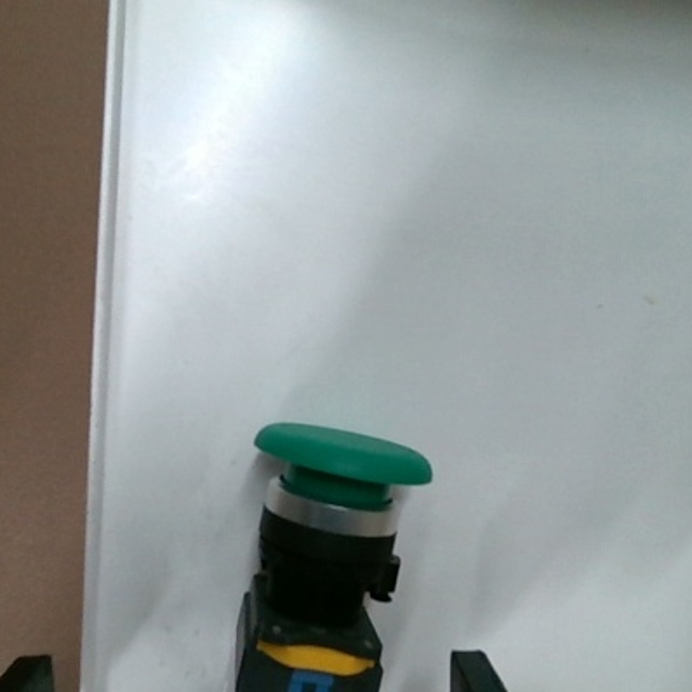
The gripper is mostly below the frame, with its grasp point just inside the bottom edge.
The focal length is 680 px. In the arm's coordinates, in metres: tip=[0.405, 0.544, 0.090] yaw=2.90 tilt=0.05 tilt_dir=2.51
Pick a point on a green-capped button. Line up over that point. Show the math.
Green-capped button: at (326, 600)
Spot straight below the gripper: (251, 664)
Offset right in the image ≈ 0.017 m
Offset up in the image ≈ 0.024 m
Image right, in the arm's axes = (cos(yaw), sin(yaw)) = (cos(2.90), sin(2.90)) = (-0.971, 0.239)
Image up, in the arm's axes = (-sin(yaw), cos(yaw)) = (-0.239, -0.971)
Move = offset right × image right + offset up × image up = 0.017 × (-0.971, 0.239) + 0.024 × (-0.239, -0.971) = (-0.022, -0.019) m
Goal = tip + move = (0.405, 0.544) + (-0.022, -0.019) = (0.383, 0.525) m
Length of the move = √((-0.022)² + (-0.019)²) = 0.029 m
Lined up before moving (within 0.02 m)? 0.029 ≥ 0.02, so no
